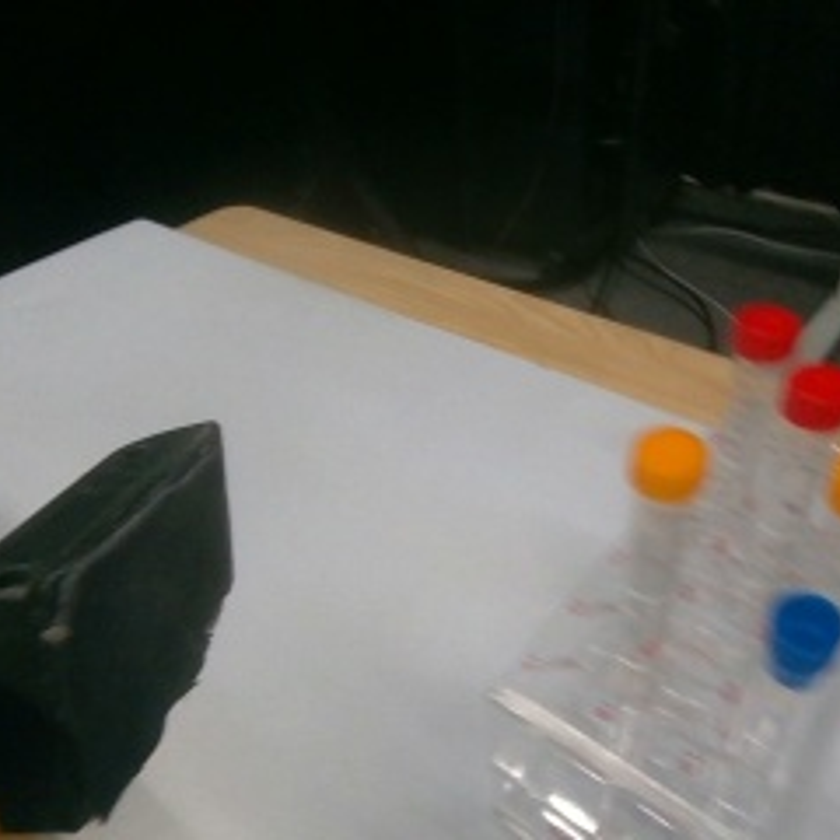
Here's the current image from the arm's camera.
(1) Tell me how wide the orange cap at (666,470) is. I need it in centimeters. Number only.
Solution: 1.9
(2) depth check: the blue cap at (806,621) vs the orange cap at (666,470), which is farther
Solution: orange cap
